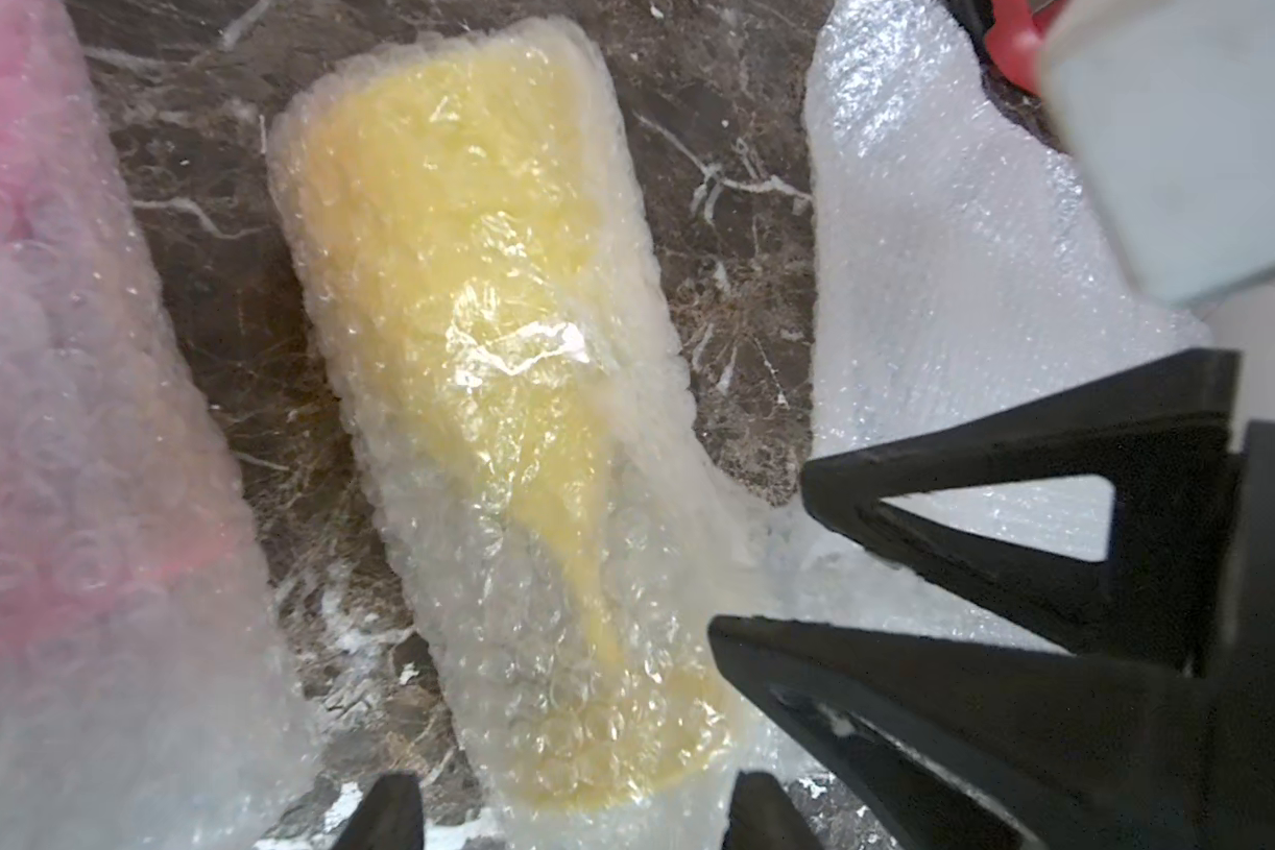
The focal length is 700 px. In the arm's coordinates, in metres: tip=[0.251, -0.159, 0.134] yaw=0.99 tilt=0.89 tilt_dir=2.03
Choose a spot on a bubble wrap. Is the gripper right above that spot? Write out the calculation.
Bubble wrap: pixel (572, 533)
Spot straight below the gripper: (335, 715)
Offset right in the image ~ 0.034 m
Offset up in the image ~ 0.043 m
Image right, in the arm's axes = (cos(yaw), sin(yaw)) = (cos(0.99), sin(0.99)) = (0.549, 0.836)
Image up, in the arm's axes = (-sin(yaw), cos(yaw)) = (-0.836, 0.549)
Move = offset right * image right + offset up * image up = 0.034 * (0.549, 0.836) + 0.043 * (-0.836, 0.549) = (-0.017, 0.052) m
Goal = tip + move = (0.251, -0.159) + (-0.017, 0.052) = (0.234, -0.107) m
Length of the move = sqrt((-0.017)**2 + 0.052**2) = 0.055 m
Lined up (within 0.02 m)? 0.055 >= 0.02, so no
